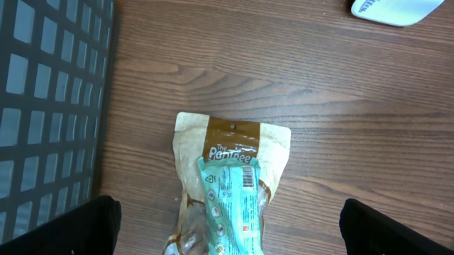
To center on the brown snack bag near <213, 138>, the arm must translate left.
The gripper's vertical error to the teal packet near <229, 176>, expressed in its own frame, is 9 centimetres down.
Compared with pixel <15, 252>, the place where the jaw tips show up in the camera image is higher.
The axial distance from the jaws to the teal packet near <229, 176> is 14 centimetres.
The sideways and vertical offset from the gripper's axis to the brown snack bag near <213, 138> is 2 centimetres to the left and 7 centimetres down.
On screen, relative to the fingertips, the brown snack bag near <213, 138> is higher.
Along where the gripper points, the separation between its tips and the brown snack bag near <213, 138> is 19 centimetres.
